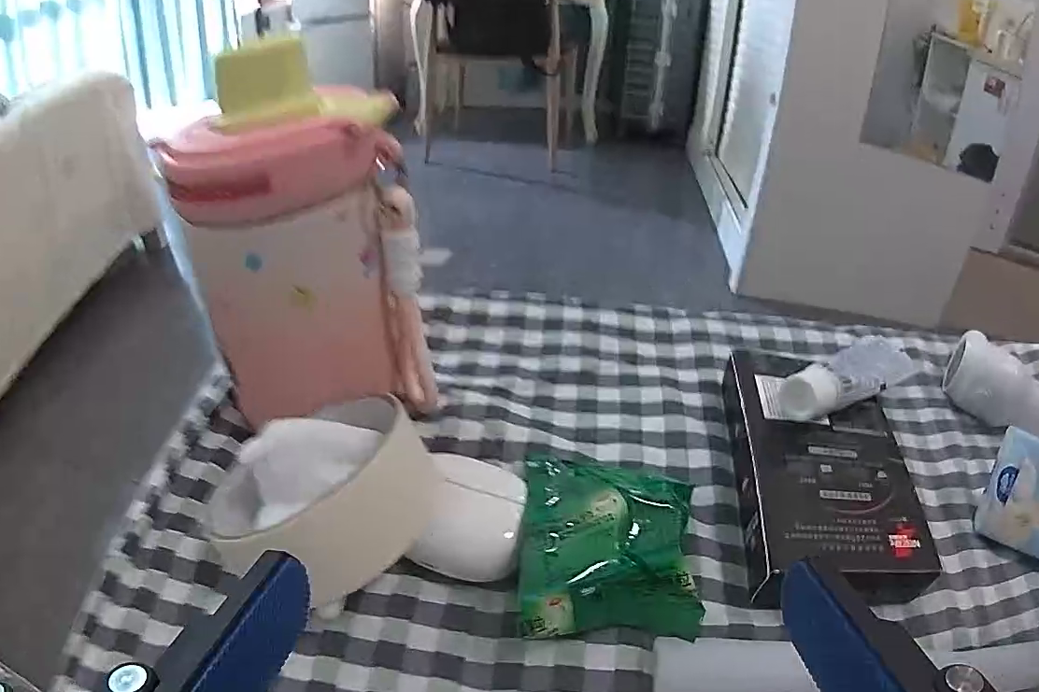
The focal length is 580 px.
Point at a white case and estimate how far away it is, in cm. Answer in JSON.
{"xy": [474, 521], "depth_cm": 20.1}
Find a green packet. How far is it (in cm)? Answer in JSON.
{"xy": [604, 558], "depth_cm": 17.9}
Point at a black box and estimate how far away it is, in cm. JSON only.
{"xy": [829, 484], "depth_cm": 20.8}
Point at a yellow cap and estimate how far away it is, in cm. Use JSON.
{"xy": [263, 80], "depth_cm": 15.7}
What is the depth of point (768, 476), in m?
0.211
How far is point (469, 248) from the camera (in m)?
1.449
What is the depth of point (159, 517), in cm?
19.2
